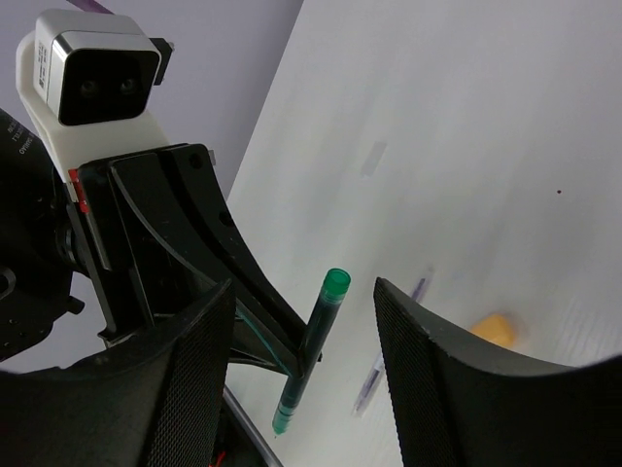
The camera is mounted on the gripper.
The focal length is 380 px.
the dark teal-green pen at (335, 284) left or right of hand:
right
